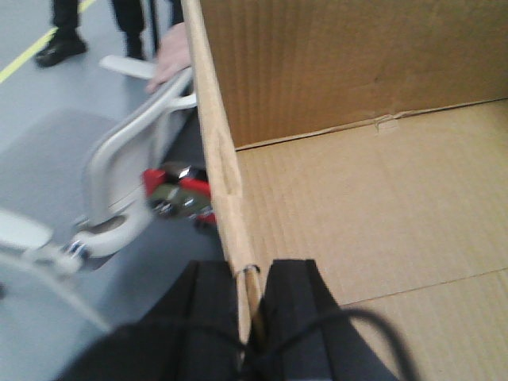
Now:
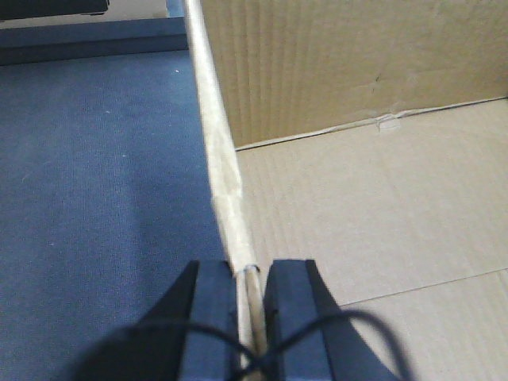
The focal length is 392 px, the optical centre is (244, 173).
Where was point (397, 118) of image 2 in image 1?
[395, 119]
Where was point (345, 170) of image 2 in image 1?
[344, 170]
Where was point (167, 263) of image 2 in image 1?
[165, 263]
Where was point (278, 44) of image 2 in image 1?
[277, 44]
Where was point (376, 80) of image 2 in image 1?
[375, 81]
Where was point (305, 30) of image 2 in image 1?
[304, 31]
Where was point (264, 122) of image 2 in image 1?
[264, 123]
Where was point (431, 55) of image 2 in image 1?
[430, 57]
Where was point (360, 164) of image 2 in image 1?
[359, 165]
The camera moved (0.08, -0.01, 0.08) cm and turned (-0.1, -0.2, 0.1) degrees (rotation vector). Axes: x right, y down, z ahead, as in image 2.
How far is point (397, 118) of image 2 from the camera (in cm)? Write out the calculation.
Match in image 1: (395, 119)
Lens distortion: small
Corrected for the turn = (395, 119) rotated by (0.1, 0.2, -0.1) degrees = (397, 118)
Shift in x = 397 - 397 = 0 px, too small to triangulate
Depth by eye ~ 36.1 cm
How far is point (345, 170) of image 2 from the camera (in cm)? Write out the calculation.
Match in image 1: (344, 170)
Lens distortion: small
Corrected for the turn = (344, 170) rotated by (0.1, 0.2, -0.1) degrees = (345, 169)
Shift in y = 169 - 170 = -1 px, too small to triangulate
Depth by eye ~ 33.2 cm
